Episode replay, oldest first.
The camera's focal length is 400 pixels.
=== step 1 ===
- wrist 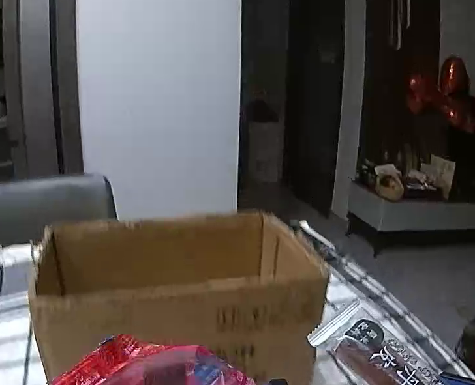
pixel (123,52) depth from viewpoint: 4 feet
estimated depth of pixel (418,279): 7 feet
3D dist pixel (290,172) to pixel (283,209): 2 feet
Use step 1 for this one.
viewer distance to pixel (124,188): 5 feet
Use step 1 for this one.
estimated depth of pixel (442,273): 8 feet
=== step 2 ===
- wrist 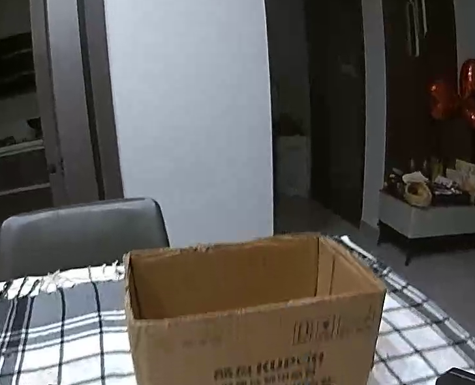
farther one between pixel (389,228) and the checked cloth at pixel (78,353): pixel (389,228)
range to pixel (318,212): 11 feet
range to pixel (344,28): 10 feet
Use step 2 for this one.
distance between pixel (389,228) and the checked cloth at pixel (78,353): 8 feet
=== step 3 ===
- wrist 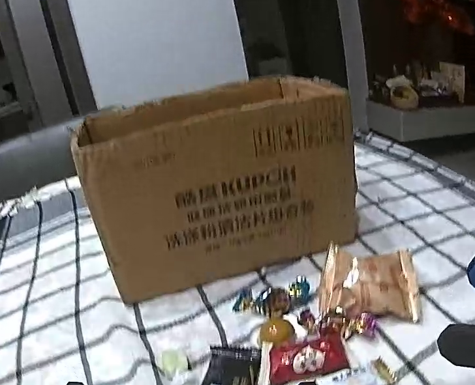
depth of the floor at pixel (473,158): 8 feet
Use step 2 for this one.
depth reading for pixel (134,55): 5 feet
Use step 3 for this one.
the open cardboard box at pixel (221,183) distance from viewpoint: 1 foot
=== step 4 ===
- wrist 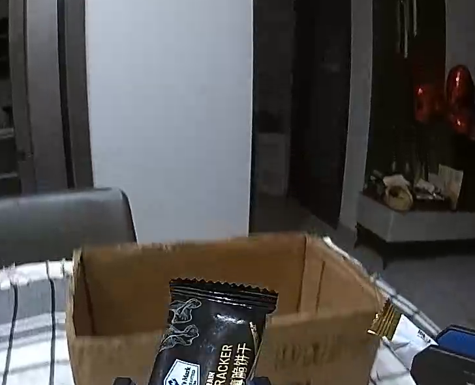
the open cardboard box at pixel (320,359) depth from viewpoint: 1 foot
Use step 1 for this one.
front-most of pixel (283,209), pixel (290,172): pixel (283,209)
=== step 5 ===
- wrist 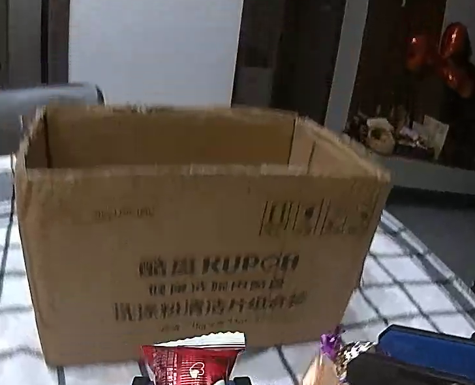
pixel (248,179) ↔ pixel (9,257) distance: 1 foot
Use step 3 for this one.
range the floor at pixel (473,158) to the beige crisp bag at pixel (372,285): 9 feet
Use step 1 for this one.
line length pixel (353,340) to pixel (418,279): 8 feet
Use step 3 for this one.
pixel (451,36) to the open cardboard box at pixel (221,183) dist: 10 feet
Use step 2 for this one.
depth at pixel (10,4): 10 feet
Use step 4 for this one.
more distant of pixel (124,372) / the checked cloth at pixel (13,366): the checked cloth at pixel (13,366)
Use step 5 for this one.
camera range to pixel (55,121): 1 foot
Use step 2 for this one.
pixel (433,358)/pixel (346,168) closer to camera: pixel (433,358)
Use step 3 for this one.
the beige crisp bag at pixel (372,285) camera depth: 1 foot
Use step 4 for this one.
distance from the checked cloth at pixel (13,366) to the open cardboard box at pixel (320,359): 1 foot
